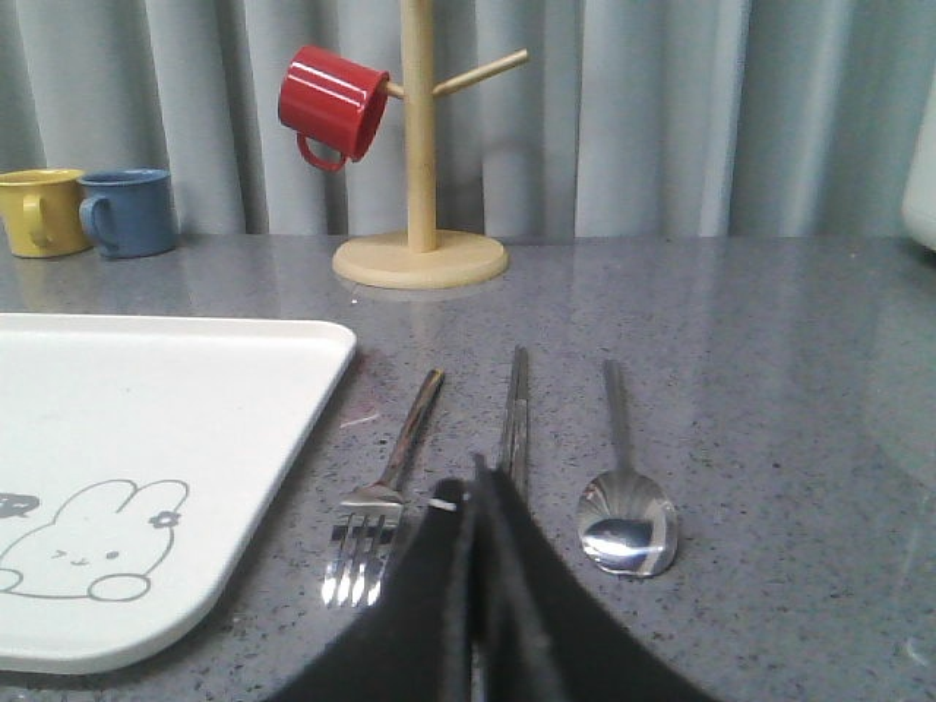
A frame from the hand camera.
(1) Suppose the spoon at pixel (628, 515) was accidentally set down in the fork at pixel (383, 502)'s spot. To return it, should it go right or left in this view?
Solution: right
(2) If a sideways scanning beam hits the spoon at pixel (628, 515) after the fork at pixel (383, 502), is it travelling toward the right or left?
Solution: right
